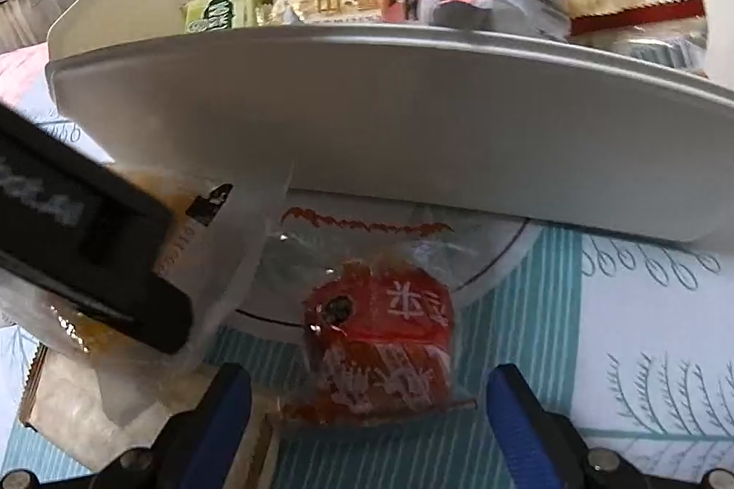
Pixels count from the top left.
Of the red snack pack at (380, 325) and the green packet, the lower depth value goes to the red snack pack.
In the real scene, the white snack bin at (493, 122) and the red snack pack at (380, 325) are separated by 68mm, point to point.
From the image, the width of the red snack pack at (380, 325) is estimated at 42mm.
